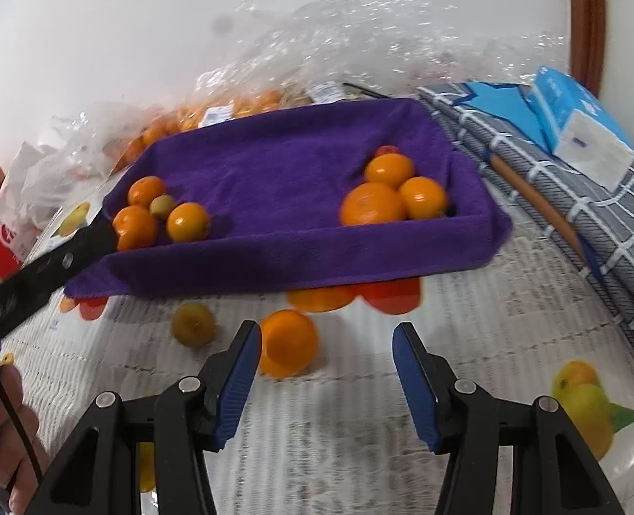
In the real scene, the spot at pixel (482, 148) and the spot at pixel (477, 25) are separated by 12.6 inches, point to point.
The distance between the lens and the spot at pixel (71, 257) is 4.3 inches.
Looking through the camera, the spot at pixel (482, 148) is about 8.4 inches away.
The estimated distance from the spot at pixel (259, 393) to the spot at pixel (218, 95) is 16.3 inches.
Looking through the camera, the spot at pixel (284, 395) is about 5.5 inches away.
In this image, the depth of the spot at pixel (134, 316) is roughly 7.5 inches.
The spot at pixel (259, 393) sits 5.6 inches from the camera.
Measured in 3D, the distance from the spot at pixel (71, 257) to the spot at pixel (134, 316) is 3.7 inches.
